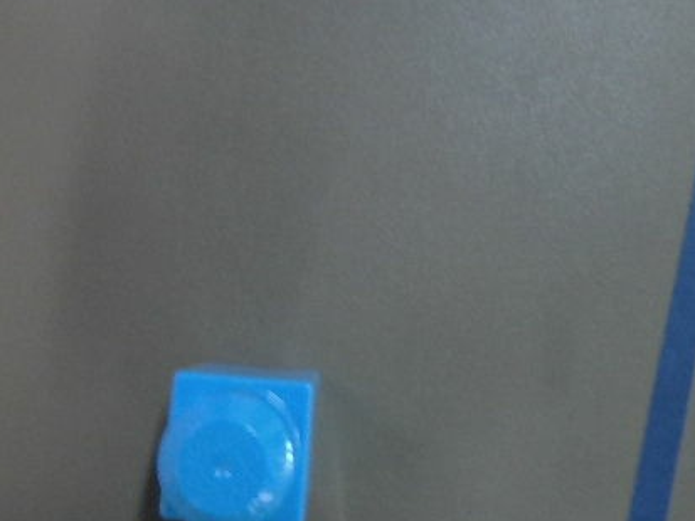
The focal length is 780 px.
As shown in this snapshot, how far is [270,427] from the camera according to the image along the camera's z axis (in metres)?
0.16

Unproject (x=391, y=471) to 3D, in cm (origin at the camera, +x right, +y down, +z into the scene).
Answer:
(1.2, 5.6, 21.0)

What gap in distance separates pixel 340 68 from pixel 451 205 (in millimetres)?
50

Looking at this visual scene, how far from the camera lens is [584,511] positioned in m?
0.21

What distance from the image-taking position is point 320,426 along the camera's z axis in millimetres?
211

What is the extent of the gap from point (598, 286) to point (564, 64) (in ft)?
0.21

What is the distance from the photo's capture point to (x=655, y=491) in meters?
0.21

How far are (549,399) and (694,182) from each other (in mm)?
73

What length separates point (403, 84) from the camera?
21.8 centimetres

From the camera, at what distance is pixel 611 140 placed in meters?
0.22

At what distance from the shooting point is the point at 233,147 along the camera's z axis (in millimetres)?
216

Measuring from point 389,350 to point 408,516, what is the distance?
4.3 centimetres

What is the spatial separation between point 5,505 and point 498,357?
0.447 ft

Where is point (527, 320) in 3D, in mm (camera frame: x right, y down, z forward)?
(49, 16, 213)

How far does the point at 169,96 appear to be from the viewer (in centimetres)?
21.7

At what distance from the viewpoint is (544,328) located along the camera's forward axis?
0.697ft

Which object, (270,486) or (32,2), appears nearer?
(270,486)

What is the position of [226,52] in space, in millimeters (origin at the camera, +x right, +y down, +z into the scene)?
(-34, -59, 218)

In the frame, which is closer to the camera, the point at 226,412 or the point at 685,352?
the point at 226,412

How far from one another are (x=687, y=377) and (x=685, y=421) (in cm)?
1.2

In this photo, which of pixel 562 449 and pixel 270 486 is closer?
pixel 270 486
